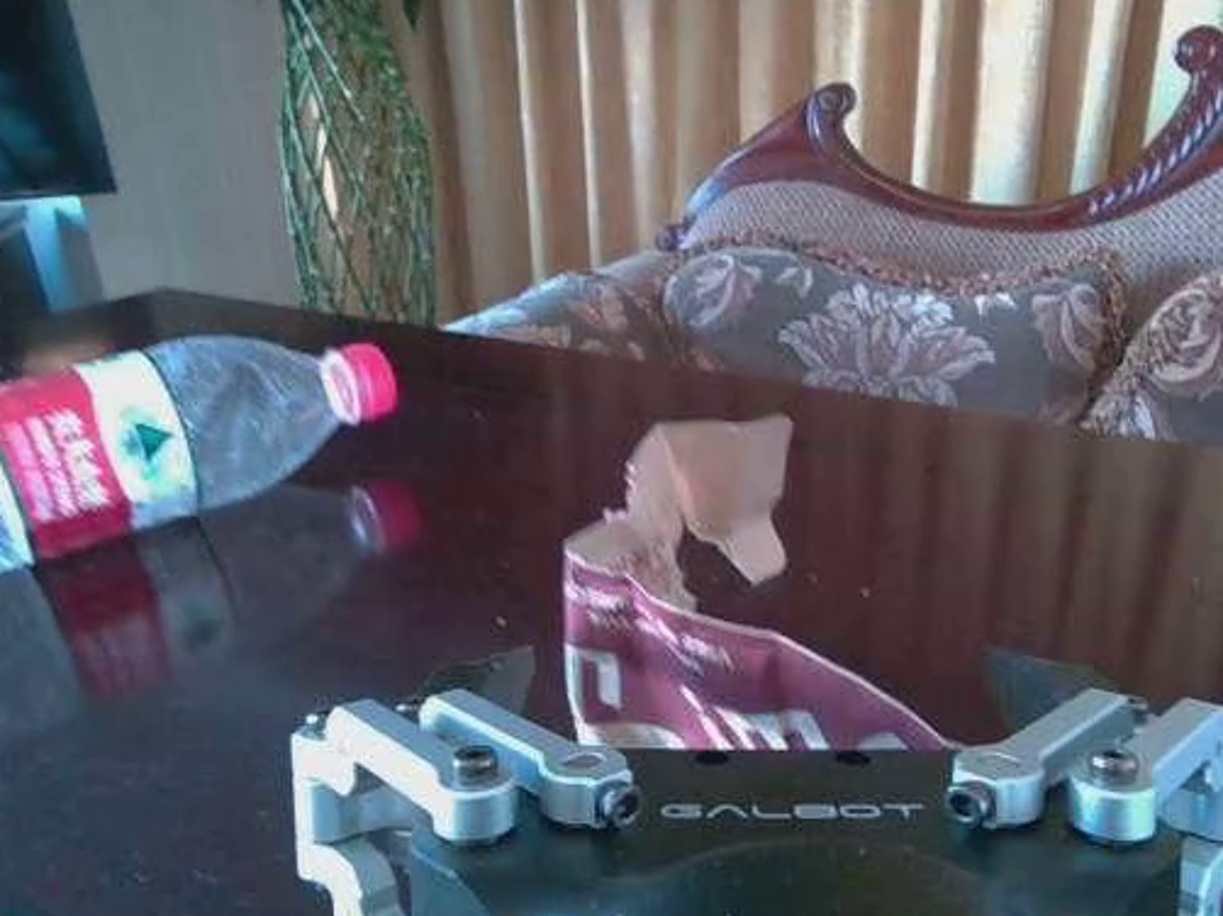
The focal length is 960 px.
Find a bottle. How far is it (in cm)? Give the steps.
Position in the image: (98, 451)
Edge pixels: (131, 353), (179, 514)
Apparent size = √((179 - 131)² + (514 - 353)²) = 168 px
Real size ≈ 6.2 cm
Depth = focal length × real size / apparent size = 960 × 6.2 / 168 = 35.4 cm
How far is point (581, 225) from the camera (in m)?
2.56
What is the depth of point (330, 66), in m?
1.85
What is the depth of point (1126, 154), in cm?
190.1
